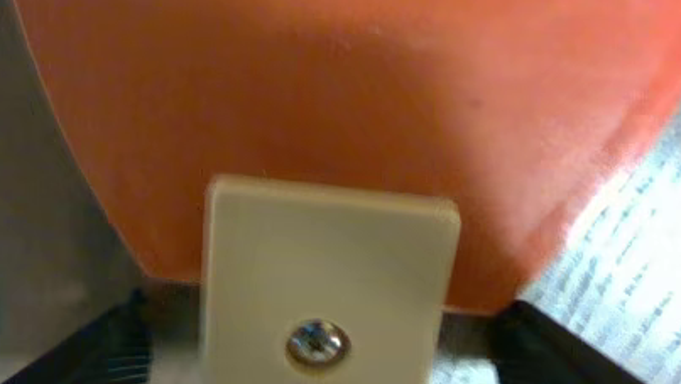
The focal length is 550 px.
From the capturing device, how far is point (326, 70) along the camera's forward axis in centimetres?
7.5

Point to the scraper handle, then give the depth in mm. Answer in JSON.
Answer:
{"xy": [328, 266], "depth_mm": 77}

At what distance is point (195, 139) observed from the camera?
7.7cm

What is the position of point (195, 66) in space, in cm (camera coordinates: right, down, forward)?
(-2.0, -1.7, 7.4)

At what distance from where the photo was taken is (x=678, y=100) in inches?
3.36

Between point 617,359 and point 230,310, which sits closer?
point 230,310

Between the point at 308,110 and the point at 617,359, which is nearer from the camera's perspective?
the point at 308,110

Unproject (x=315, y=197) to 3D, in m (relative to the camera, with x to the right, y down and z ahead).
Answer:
(-0.003, 0.001, 0.074)

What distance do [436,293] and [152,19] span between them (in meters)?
0.055

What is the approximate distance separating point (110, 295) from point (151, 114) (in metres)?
0.038

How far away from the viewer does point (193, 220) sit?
8.1 cm

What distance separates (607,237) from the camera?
0.094 metres

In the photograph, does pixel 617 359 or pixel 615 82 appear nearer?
pixel 615 82

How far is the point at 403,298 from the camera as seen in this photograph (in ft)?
0.258

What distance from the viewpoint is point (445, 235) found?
7.5 centimetres

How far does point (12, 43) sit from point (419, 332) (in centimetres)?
7.6

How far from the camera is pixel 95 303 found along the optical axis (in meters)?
0.098

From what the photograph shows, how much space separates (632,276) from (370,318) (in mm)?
49
